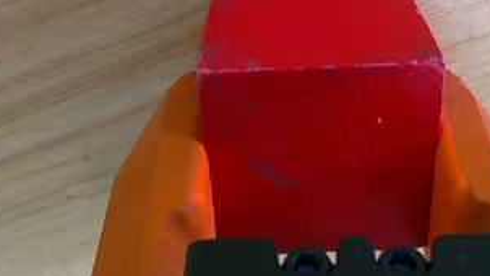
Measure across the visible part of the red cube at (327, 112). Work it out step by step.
Physical size ≈ 4.0 cm
Endpoints: (201, 117), (440, 109)
Size in pixels = √((440 - 201)² + (117 - 109)²) = 239 px
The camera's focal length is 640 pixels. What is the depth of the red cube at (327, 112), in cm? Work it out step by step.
Distance from the camera = focal length · physical size / size in pixels = 640 · 4.0 / 239 = 10.7 cm
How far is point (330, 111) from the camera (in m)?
0.107
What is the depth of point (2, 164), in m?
0.161
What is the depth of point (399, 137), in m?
0.110
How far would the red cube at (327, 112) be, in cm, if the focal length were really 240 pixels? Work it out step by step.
Distance from the camera = focal length · physical size / size in pixels = 240 · 4.0 / 239 = 4.0 cm
